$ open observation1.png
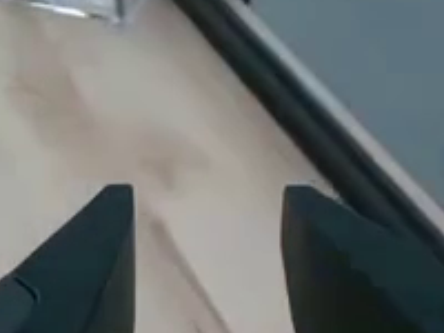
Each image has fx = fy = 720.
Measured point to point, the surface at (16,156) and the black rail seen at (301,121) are 16 centimetres apart.
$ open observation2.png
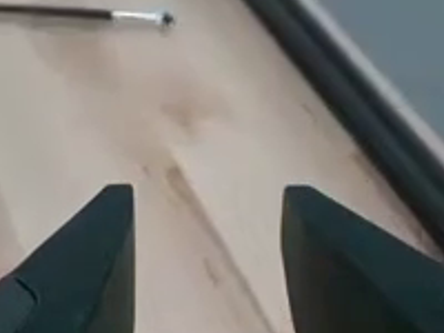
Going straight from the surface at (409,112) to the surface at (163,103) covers 13 centimetres.
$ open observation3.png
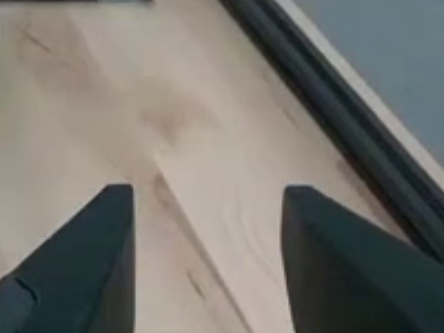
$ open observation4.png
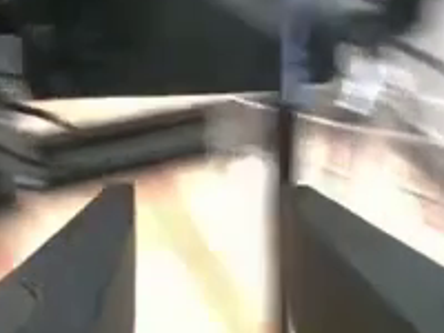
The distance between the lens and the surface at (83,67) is 15 centimetres.
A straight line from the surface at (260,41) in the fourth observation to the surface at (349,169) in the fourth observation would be 43 centimetres long.
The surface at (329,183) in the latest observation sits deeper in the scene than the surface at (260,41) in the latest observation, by 43 centimetres.
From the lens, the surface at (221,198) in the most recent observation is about 57 centimetres away.
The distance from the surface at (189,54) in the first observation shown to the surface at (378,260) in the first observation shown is 39 centimetres.
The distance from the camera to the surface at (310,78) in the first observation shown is 44 centimetres.
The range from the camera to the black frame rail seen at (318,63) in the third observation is 41 centimetres.
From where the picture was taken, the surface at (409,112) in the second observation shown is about 40 centimetres away.
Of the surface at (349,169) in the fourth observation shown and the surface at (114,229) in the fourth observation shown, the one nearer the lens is the surface at (114,229) in the fourth observation shown.
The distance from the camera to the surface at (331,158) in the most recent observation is 54 centimetres.
